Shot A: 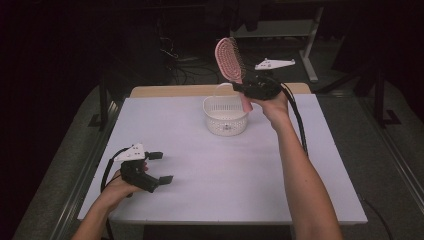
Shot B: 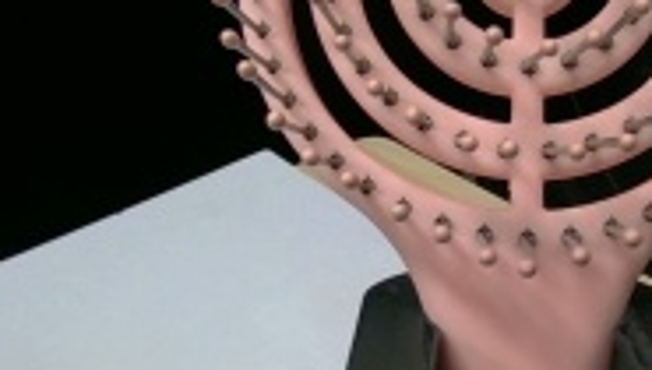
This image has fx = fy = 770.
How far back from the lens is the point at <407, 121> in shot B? 8 cm
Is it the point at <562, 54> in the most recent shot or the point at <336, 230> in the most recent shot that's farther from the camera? the point at <336, 230> in the most recent shot
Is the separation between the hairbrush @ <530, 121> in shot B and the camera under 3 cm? nope
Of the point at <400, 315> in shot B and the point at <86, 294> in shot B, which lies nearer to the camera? the point at <400, 315> in shot B
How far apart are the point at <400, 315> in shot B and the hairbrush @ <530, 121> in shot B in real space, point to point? 3 cm
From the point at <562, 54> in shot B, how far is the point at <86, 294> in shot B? 46 cm
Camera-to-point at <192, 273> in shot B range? 50 cm
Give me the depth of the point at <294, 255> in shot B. 50 cm
